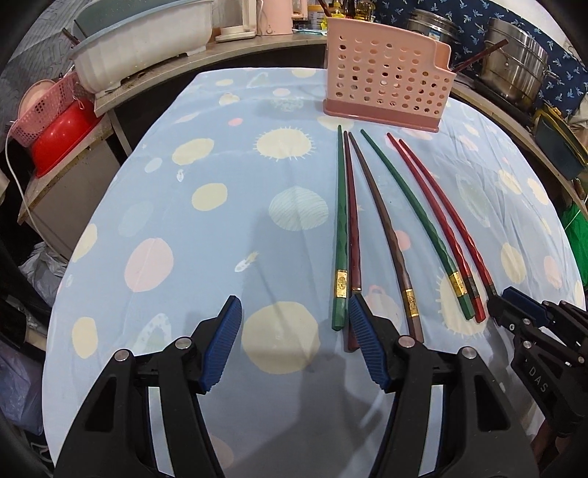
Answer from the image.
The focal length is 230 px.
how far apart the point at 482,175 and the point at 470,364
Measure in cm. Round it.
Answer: About 28 cm.
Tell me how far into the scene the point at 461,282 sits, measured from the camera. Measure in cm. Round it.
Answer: About 14 cm.
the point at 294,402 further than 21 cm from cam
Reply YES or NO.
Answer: NO.
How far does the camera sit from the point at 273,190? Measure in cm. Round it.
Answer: About 19 cm.
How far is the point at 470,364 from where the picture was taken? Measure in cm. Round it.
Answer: About 5 cm.
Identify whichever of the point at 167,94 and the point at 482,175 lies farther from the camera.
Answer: The point at 167,94.
